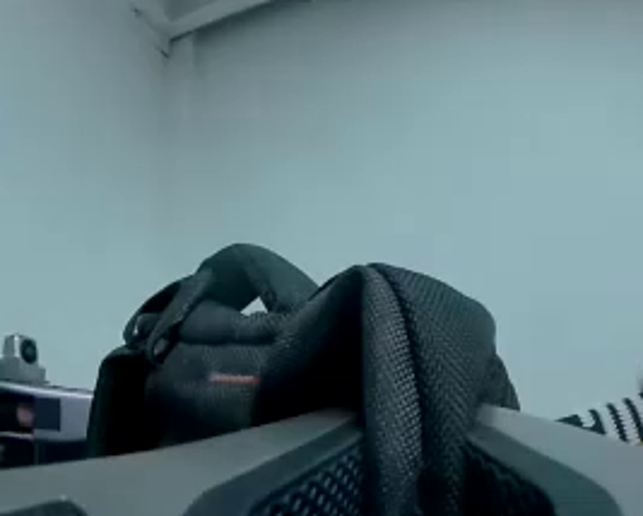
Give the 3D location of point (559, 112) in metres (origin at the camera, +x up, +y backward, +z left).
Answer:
(0.395, -0.788, -0.627)

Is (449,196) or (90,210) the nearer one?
(449,196)

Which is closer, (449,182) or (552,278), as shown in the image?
(552,278)

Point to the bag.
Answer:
[186,343]

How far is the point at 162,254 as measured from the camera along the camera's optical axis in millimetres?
1226

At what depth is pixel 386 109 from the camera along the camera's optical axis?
3.344 feet

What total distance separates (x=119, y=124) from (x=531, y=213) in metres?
1.573

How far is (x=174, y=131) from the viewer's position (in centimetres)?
139.8

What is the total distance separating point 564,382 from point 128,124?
5.793 ft

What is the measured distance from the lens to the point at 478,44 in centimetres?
95.1

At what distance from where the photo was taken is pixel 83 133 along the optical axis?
4.295 feet

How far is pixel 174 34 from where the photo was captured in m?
1.492

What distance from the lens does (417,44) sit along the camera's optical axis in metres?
1.042

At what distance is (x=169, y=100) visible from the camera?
4.869 feet

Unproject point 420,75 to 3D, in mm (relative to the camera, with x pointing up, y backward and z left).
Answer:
(561, -1005, -284)

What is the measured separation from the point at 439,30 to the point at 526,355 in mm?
1038

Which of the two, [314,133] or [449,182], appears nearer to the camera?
[449,182]

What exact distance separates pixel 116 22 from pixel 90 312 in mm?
1160
